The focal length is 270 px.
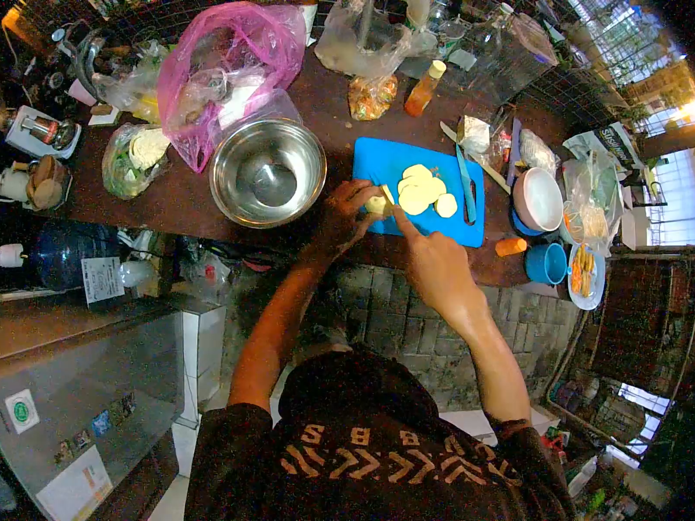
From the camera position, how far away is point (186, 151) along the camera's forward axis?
41.0 cm

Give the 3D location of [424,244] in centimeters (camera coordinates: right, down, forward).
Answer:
(10.0, -2.1, 33.6)

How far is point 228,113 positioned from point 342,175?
277 millimetres

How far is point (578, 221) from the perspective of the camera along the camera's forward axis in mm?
545

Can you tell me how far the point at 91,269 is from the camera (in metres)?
0.60

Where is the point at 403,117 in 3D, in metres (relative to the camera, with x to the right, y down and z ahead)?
(0.127, -0.316, 0.521)

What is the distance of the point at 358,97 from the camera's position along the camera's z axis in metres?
0.48

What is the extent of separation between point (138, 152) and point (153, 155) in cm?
3.8

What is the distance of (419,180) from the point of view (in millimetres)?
479

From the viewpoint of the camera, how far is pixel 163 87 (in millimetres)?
337

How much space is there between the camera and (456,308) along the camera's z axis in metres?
0.31

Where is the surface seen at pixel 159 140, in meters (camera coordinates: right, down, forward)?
(-0.396, -0.265, 0.424)

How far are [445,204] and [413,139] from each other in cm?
16.0

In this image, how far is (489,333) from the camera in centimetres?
29.9

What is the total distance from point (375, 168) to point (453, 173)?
0.18 meters

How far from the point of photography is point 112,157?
377 mm
